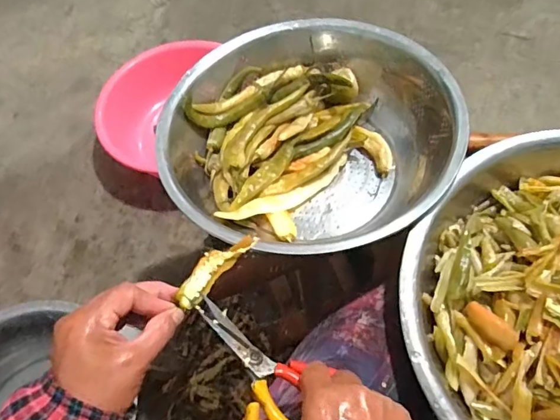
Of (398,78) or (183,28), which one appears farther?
(183,28)

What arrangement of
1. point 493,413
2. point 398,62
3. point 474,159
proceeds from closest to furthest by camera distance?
point 493,413
point 474,159
point 398,62

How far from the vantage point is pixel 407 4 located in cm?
135.5

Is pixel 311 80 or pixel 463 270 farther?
pixel 311 80

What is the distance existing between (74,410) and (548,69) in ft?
4.278

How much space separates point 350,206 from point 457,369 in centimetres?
22.1

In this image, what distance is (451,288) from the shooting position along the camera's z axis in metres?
0.452

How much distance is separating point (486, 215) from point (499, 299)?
0.101 meters

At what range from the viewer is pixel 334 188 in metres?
0.585

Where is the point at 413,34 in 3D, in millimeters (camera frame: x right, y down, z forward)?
(372, -489, 1288)

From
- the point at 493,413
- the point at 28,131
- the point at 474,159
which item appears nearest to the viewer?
the point at 493,413

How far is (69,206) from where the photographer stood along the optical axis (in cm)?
105.8

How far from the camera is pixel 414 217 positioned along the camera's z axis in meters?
0.443

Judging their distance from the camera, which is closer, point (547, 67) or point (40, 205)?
point (40, 205)

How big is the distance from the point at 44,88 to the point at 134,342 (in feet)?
3.742

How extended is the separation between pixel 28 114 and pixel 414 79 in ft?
3.408

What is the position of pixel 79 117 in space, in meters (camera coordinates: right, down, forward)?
(-0.519, -0.240, 1.206)

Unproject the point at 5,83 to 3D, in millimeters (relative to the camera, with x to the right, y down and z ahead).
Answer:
(-750, -346, 1274)

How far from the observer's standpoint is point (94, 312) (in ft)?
1.115

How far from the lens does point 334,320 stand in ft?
1.569

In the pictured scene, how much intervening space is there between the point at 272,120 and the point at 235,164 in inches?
3.38

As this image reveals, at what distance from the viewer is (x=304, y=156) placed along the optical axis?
1.915 feet

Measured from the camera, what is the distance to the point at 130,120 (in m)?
1.023
